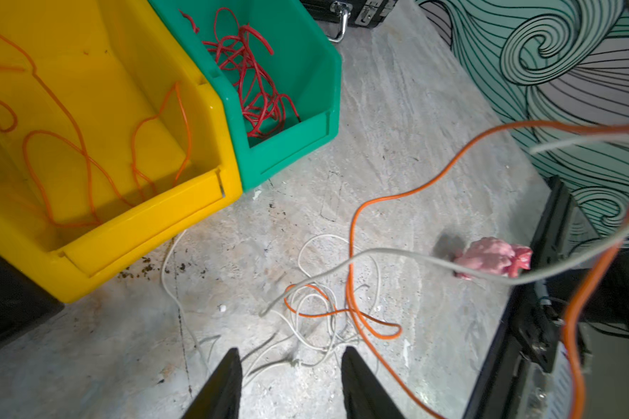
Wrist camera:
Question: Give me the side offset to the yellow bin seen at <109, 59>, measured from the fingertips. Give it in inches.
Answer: Left: 6in.

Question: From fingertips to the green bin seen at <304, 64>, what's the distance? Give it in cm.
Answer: ~23cm.

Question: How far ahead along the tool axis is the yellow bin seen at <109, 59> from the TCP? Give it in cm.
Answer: ~18cm.

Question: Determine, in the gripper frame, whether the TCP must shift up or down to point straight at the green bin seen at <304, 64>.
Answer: Up.

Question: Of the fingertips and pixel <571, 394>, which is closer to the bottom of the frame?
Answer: Pixel <571, 394>.

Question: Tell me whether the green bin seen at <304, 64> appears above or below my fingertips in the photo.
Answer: Above.

